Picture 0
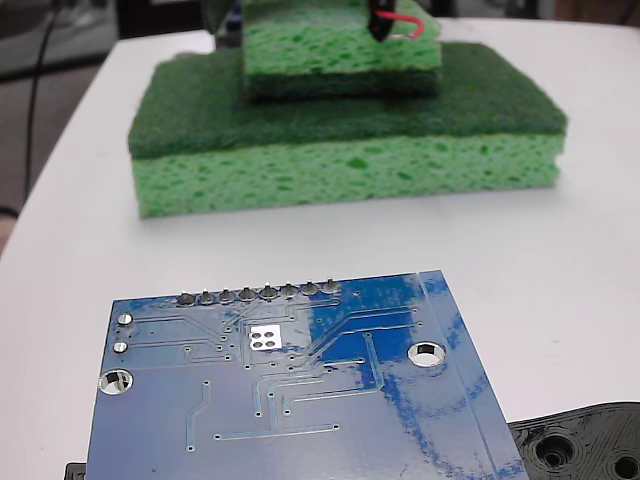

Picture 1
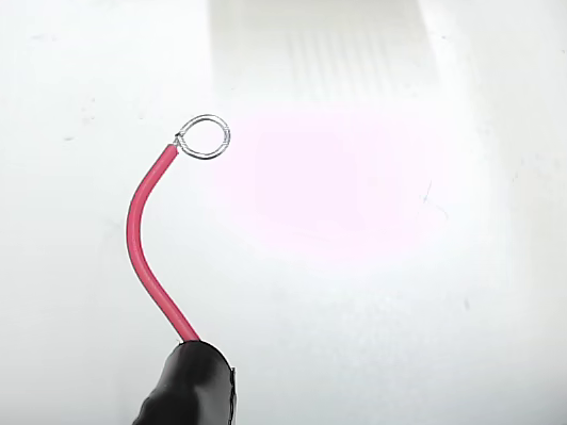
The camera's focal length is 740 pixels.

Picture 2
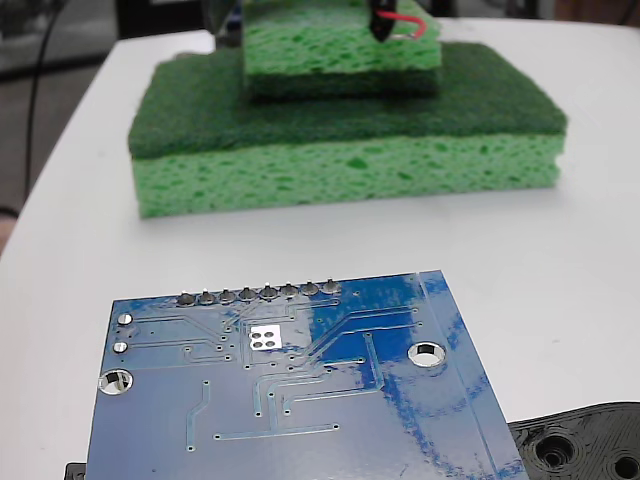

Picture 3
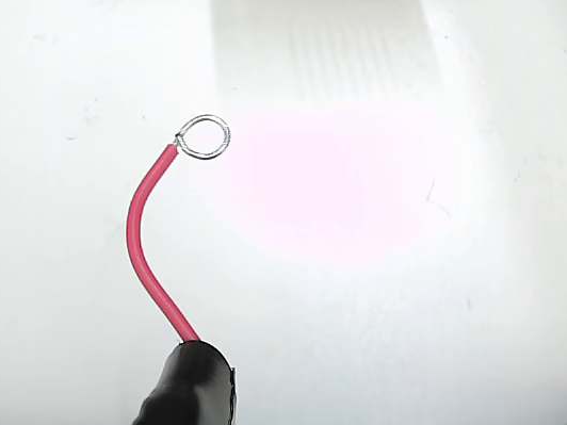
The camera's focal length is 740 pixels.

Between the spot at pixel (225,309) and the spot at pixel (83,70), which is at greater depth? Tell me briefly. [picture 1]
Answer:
It would be the spot at pixel (83,70).
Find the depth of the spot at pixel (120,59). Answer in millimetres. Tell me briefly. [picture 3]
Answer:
Roughly 286 millimetres.
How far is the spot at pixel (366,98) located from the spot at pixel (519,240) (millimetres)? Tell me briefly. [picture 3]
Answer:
~80 millimetres
